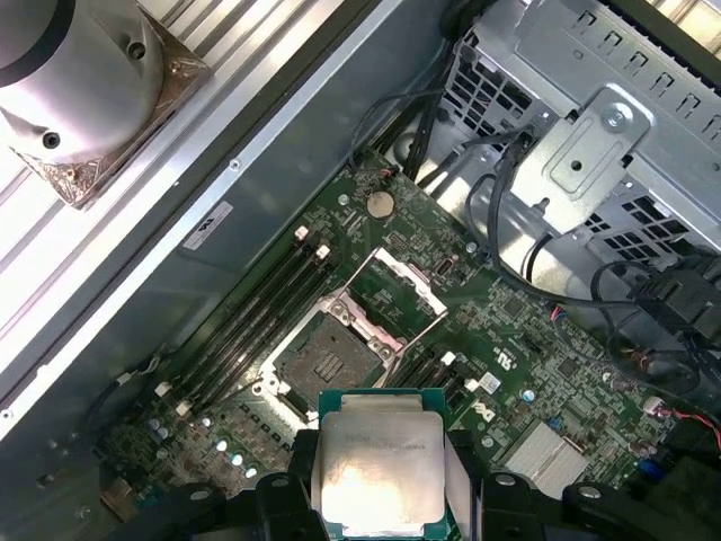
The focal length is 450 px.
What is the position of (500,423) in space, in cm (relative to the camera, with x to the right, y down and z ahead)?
(10.3, 10.6, 32.0)

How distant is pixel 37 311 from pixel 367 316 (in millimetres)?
268

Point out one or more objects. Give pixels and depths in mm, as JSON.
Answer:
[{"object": "cpu cover", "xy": [397, 295], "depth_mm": 328}]

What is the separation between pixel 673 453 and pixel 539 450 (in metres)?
0.09

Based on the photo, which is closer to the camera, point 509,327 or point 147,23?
point 509,327

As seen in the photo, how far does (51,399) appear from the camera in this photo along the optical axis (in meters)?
0.22

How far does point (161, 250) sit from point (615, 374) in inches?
12.27

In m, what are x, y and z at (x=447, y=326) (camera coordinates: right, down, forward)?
(0.066, 0.037, 0.326)

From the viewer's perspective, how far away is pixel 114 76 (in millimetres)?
311

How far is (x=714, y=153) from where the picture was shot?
0.819 ft

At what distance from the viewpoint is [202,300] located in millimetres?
306

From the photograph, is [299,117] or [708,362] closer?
[299,117]

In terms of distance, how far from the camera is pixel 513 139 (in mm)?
273

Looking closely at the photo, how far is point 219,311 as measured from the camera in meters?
0.33

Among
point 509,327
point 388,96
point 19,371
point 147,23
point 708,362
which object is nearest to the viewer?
point 19,371

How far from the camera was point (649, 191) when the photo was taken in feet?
0.83

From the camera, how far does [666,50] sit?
256 mm
